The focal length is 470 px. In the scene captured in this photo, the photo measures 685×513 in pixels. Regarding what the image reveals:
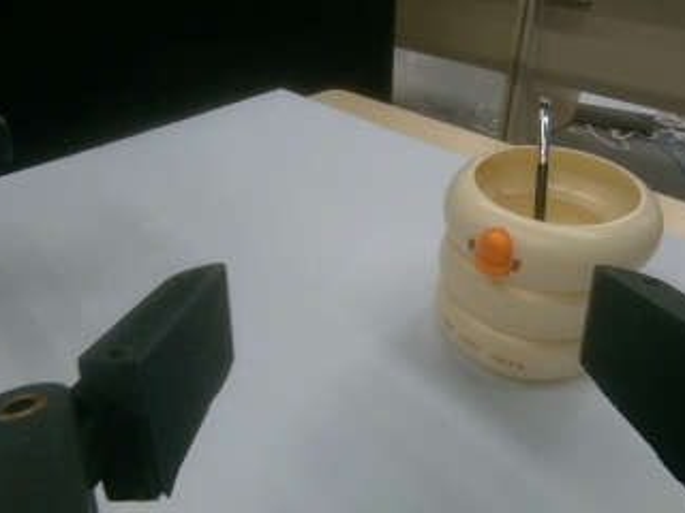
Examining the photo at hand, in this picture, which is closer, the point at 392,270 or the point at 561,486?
the point at 561,486

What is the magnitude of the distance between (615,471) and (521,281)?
10.0cm

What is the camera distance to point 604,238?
0.628 feet

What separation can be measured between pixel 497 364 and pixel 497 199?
0.321 ft

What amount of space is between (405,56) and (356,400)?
8.686ft

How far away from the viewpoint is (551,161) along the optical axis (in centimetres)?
25.6

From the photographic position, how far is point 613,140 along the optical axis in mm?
1971

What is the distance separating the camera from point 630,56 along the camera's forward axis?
1398 mm

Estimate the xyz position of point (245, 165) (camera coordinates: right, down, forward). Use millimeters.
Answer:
(-96, -91, 468)

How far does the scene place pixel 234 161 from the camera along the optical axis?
47.7 cm

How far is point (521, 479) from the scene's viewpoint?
8.22 inches

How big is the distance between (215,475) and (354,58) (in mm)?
1269

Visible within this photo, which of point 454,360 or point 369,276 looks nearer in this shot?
point 454,360

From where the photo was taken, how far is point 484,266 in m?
0.21

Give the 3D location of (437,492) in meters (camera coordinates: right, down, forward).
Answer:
(0.043, 0.107, 0.207)

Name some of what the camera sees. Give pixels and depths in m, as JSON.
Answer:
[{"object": "thin dark metal rod", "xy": [542, 163], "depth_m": 0.246}, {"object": "small orange knob", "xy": [493, 251], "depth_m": 0.201}]

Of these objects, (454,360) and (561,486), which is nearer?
(561,486)

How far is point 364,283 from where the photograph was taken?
32.2 centimetres
